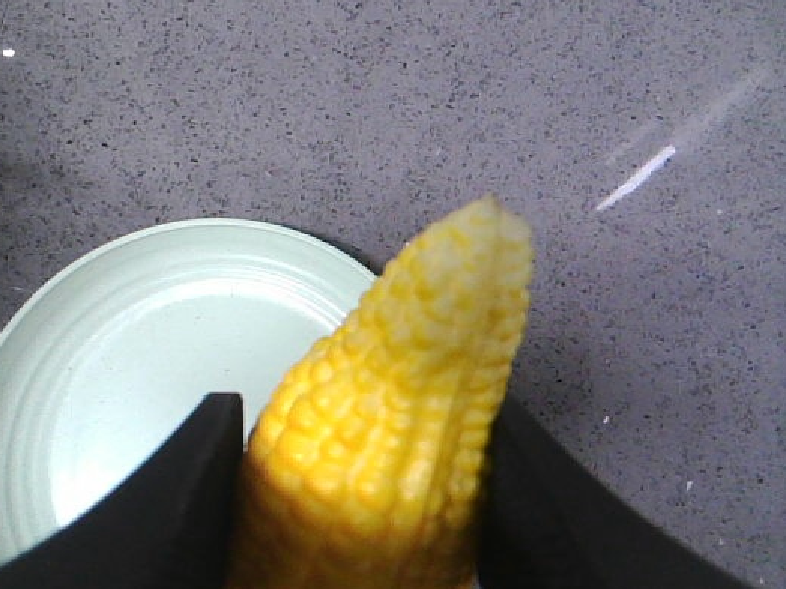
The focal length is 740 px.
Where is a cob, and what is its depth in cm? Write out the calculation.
Location: (364, 474)
Edges: (268, 404), (486, 448)
Size in the image = √((486 − 268)² + (448 − 404)²) = 222 px
Real size ≈ 3.1 cm
Distance from the camera = focal length × real size ÷ size in the image = 740 × 3.1 ÷ 222 = 10.3 cm
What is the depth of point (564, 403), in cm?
35.0
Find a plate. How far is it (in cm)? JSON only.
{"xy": [187, 308], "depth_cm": 32.8}
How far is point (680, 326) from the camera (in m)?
0.365
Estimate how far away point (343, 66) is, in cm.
37.9
